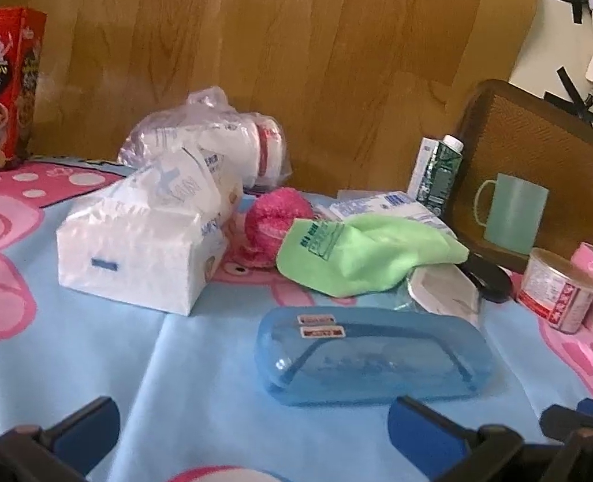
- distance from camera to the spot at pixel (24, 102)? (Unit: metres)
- 0.402 metres, roughly.
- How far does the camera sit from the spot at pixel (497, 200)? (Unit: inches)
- Roughly 22.2 inches from the viewpoint.
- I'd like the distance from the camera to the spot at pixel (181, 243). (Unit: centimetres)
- Roughly 22.4 centimetres from the viewpoint.
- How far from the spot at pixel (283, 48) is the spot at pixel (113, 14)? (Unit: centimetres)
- About 23.7 centimetres.
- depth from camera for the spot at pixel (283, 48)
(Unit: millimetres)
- 532 millimetres from the camera.
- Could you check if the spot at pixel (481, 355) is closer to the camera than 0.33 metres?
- Yep.
